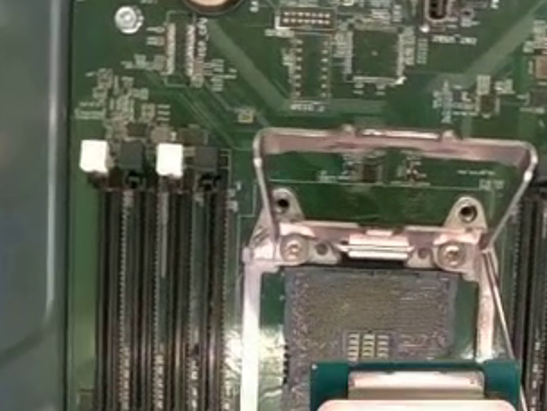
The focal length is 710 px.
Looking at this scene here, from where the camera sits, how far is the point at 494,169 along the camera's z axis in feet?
0.68

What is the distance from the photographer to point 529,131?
8.12 inches

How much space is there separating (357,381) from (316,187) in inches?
3.17

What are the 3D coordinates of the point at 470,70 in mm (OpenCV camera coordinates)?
(59, -40, 207)

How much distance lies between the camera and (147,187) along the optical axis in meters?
0.21

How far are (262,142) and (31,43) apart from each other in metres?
0.07

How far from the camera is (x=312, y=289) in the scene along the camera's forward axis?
213 millimetres

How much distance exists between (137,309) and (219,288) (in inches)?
0.99

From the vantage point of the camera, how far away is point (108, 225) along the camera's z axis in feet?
0.72

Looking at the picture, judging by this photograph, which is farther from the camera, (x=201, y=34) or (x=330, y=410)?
(x=201, y=34)

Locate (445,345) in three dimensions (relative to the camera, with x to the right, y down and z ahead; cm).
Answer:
(5.2, 4.3, 21.1)

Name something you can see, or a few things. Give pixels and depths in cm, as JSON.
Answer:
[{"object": "green motherboard", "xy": [341, 43], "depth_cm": 21.0}, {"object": "open cpu socket", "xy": [372, 331], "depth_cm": 21.3}]

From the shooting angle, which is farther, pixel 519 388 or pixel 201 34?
pixel 201 34

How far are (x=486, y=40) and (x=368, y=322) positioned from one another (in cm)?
9.2

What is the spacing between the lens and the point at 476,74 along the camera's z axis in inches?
8.14

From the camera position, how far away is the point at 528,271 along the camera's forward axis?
0.21 m

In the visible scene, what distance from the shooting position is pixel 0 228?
188mm
